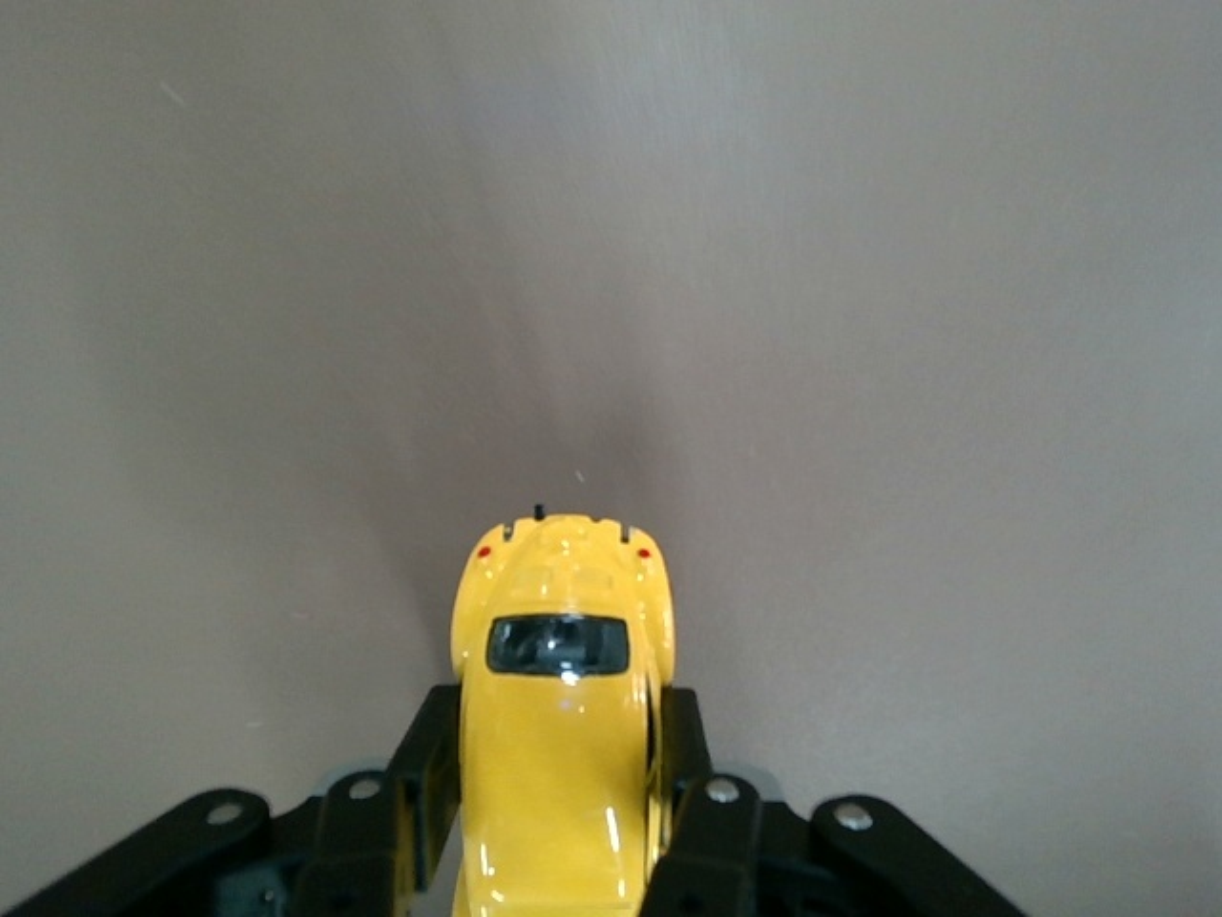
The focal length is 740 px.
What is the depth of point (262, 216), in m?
0.189
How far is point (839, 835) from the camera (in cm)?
10.3
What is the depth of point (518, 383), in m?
0.191
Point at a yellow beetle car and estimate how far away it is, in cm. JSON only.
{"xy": [562, 631], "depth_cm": 14.1}
